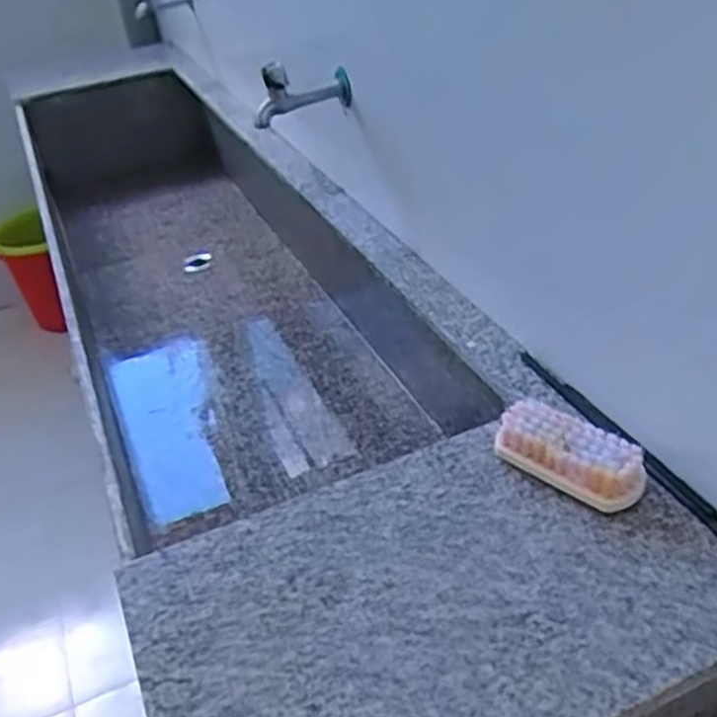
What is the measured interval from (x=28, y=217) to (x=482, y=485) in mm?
1847

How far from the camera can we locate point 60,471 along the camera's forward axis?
5.967ft

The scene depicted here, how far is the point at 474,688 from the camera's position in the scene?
1.499ft

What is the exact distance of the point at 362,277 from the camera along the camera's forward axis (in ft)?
3.369

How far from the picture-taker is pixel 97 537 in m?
1.645

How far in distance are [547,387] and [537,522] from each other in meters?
0.156

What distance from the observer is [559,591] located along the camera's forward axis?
50.4cm

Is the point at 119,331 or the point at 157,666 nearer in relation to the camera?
the point at 157,666

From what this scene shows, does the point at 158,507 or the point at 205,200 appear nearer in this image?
the point at 158,507

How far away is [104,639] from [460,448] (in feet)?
3.783

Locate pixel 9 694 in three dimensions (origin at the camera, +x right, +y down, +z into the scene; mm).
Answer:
(-656, 631, 1451)

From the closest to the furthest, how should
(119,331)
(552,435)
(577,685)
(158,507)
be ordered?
(577,685) → (552,435) → (158,507) → (119,331)

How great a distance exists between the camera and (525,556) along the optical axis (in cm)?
52.9

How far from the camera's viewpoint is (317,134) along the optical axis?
0.939 metres

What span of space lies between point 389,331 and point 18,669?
1041mm

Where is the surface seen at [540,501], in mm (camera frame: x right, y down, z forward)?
(135, 105, 568)

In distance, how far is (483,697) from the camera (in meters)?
0.452

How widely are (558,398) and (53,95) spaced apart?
1246mm

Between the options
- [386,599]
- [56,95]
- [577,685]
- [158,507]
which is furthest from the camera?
[56,95]

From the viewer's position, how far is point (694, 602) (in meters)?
0.488

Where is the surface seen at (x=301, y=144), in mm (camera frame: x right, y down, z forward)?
(-70, -263, 945)

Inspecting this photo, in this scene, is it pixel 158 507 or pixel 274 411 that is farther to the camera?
pixel 274 411

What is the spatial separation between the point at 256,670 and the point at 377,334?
0.660 metres
